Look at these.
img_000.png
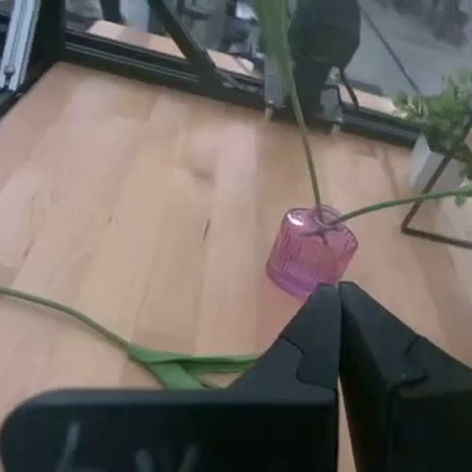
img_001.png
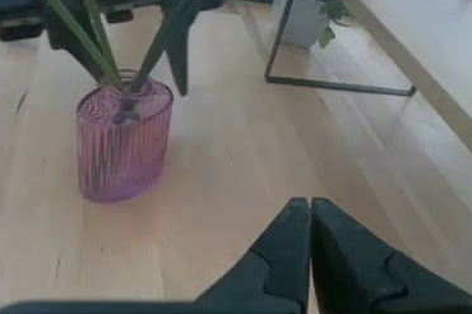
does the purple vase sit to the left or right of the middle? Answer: left
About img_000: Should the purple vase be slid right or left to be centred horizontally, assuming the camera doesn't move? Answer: left
